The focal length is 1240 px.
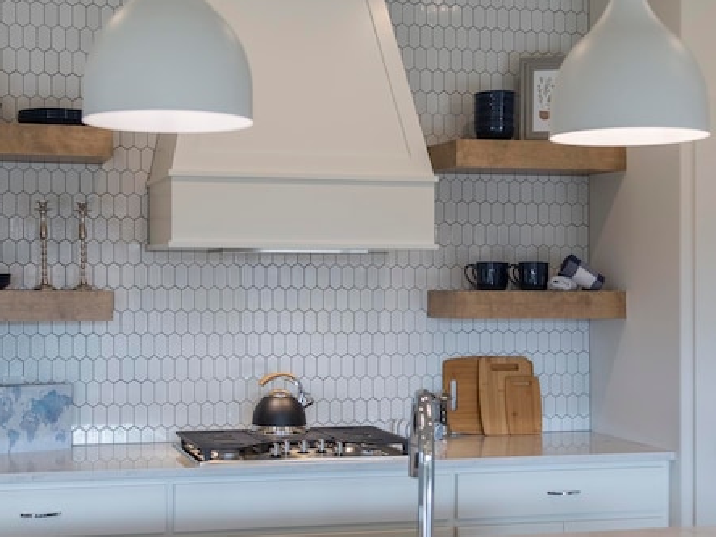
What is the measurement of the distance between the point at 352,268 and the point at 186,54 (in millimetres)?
2759

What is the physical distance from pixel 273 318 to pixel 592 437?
1.31 metres

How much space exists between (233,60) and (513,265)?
9.68 ft

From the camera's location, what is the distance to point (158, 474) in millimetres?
3880

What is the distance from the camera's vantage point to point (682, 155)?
4.34 meters

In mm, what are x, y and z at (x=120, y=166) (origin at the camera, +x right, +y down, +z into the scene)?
(-859, -367, 4466)

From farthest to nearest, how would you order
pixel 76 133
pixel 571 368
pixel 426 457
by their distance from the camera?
pixel 571 368 → pixel 76 133 → pixel 426 457

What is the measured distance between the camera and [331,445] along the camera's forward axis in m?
4.20

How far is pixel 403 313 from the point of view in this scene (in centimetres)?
482

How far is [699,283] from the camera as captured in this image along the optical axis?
4343mm

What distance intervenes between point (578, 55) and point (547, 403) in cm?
280

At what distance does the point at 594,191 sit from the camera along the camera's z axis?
197 inches

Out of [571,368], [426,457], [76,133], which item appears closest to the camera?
[426,457]

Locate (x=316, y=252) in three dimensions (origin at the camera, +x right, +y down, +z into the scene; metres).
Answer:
(-0.15, -0.06, 4.42)

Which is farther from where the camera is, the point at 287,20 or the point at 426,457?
the point at 287,20

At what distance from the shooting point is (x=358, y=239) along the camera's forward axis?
13.6 ft

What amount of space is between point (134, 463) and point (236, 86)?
7.11 ft

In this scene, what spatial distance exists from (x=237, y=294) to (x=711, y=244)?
1697 millimetres

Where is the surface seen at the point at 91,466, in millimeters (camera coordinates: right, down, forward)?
(-848, 631, 3920)

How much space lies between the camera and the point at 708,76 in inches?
171

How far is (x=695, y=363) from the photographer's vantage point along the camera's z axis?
4.34 m

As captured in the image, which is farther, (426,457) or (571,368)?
(571,368)
